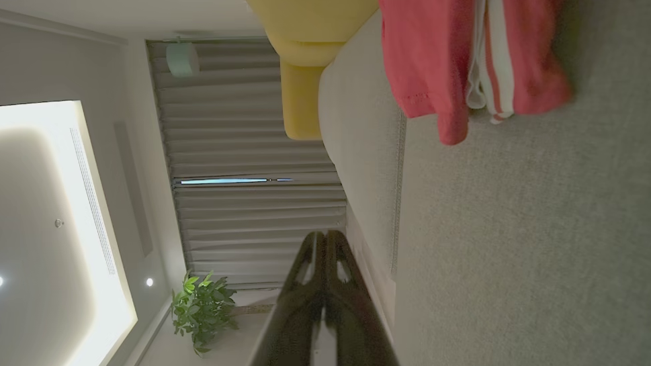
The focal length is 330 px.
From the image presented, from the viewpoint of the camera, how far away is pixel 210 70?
11.424ft

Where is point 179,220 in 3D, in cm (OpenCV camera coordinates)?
(-175.1, 45.0, 390.4)

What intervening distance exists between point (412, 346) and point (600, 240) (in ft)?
0.844

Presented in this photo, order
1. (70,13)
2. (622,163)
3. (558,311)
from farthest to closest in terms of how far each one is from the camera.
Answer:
(70,13), (558,311), (622,163)

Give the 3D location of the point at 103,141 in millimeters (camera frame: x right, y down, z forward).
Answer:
(-2031, -382, 3025)

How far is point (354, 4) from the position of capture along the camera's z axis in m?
0.776

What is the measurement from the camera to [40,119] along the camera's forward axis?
2444mm

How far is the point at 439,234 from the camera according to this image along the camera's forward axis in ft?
0.882

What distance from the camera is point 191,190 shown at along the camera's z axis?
3813mm

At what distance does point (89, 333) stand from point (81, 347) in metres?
0.138

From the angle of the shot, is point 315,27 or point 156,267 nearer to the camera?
point 315,27

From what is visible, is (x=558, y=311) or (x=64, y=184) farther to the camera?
(x=64, y=184)

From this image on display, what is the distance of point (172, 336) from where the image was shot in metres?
3.376

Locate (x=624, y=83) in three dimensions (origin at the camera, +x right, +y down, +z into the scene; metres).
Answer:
(0.108, -0.036, 0.120)

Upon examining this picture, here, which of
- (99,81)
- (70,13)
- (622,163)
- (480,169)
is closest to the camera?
(622,163)

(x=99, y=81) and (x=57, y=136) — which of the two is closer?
(x=57, y=136)

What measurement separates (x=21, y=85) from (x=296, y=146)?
2326 millimetres

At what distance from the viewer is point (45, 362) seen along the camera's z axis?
232.0 centimetres

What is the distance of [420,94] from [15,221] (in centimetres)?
302.1

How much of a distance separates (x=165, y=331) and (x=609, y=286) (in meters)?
4.154

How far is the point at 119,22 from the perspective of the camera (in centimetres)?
246.7

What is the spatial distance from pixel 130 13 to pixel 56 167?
140.1cm

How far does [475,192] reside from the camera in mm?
215
